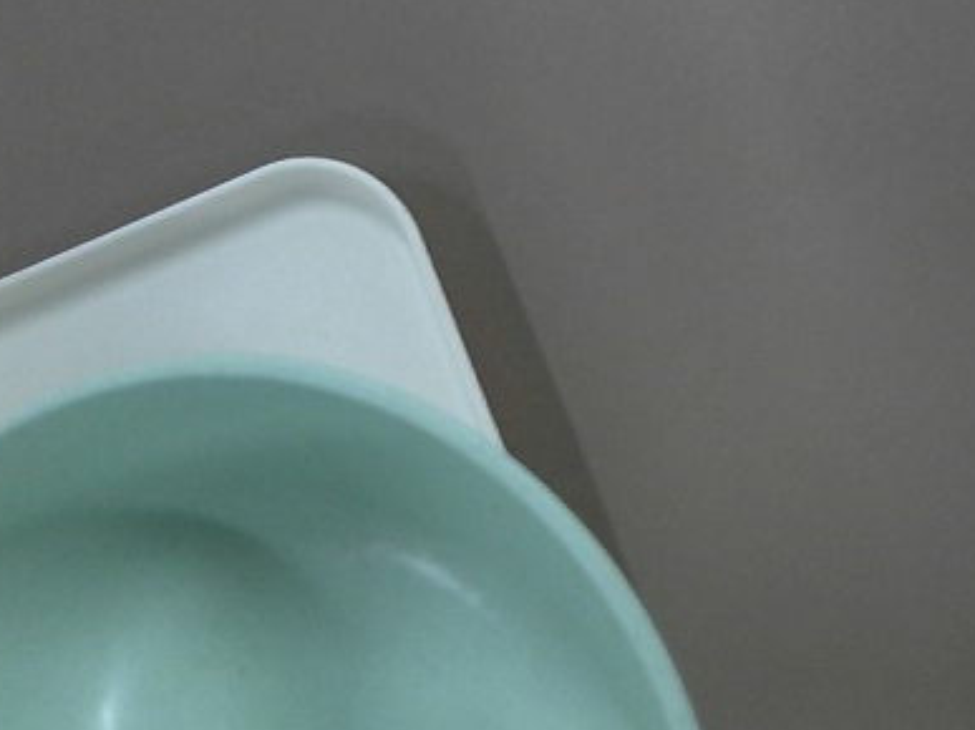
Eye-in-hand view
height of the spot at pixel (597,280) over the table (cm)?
It's 0.0 cm up.
